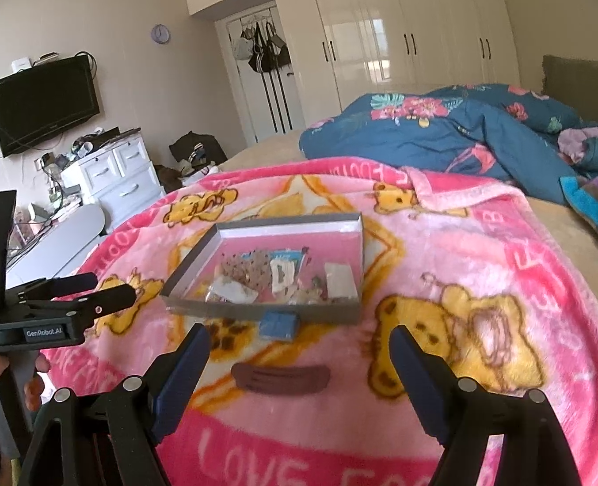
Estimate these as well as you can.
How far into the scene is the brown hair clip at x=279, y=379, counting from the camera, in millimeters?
The brown hair clip at x=279, y=379 sits about 254mm away.

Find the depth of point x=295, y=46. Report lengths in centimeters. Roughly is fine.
It's roughly 220cm from the lens.

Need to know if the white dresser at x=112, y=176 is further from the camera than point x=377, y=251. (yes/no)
Yes.

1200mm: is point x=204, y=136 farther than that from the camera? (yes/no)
Yes.

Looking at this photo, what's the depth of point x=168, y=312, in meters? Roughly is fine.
Roughly 0.40m.

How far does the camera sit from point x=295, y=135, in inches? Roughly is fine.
Point x=295, y=135 sits about 62in away.

